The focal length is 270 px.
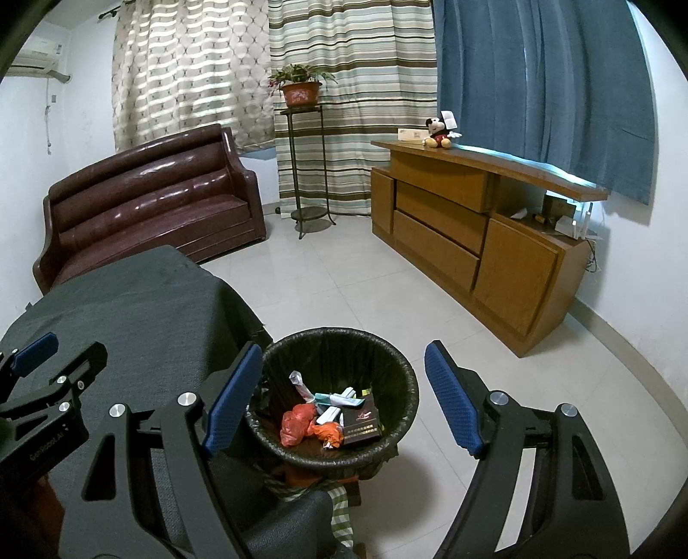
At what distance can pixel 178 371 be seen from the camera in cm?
22.9

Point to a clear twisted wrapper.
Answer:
(298, 385)

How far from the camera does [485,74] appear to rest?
96.2cm

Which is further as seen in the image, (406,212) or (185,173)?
(185,173)

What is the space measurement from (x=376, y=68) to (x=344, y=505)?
2.16 meters

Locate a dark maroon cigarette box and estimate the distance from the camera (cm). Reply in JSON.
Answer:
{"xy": [361, 426], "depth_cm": 33.4}

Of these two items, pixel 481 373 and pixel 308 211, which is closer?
pixel 481 373

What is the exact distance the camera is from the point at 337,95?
1.65m

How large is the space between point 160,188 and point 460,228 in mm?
2113

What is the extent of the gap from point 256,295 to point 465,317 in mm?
1033

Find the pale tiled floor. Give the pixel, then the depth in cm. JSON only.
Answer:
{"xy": [344, 283], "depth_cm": 138.1}

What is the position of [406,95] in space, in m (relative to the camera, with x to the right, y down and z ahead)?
(0.429, -1.274, 1.487)

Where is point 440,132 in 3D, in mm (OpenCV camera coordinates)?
(479, -731, 1114)

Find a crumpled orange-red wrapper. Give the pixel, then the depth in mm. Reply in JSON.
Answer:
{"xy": [296, 423], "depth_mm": 343}

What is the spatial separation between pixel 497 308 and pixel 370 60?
1776mm

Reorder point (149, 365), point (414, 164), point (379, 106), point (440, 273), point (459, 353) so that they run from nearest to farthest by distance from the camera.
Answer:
point (149, 365), point (459, 353), point (414, 164), point (440, 273), point (379, 106)

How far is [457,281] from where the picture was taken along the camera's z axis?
1.11m

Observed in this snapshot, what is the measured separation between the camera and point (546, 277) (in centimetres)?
65.8

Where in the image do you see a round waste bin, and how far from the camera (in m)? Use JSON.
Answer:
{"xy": [386, 357], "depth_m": 0.385}

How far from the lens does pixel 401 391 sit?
1.121 feet

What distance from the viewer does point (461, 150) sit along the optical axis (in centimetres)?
107.1

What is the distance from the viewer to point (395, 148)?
1137 millimetres
